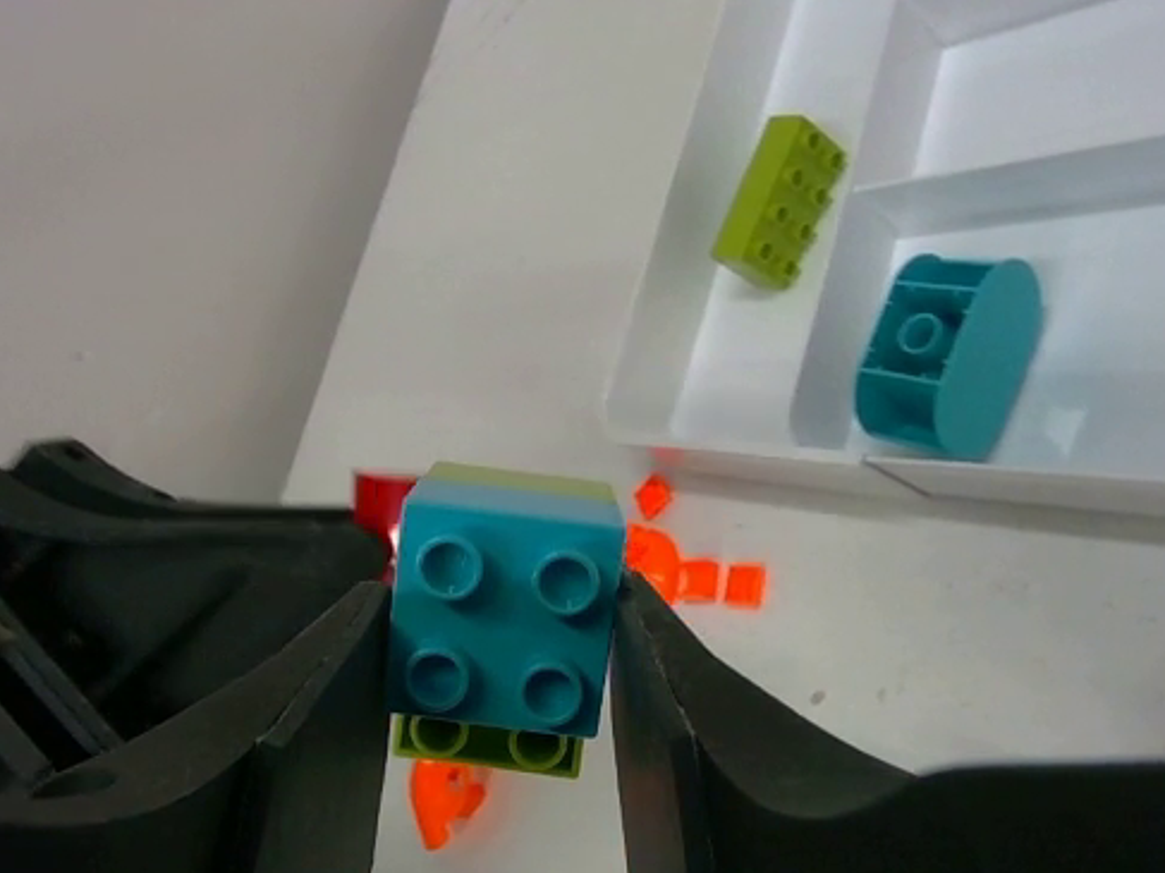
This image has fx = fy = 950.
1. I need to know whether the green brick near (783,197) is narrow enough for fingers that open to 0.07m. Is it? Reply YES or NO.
YES
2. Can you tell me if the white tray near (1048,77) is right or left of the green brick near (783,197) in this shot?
right
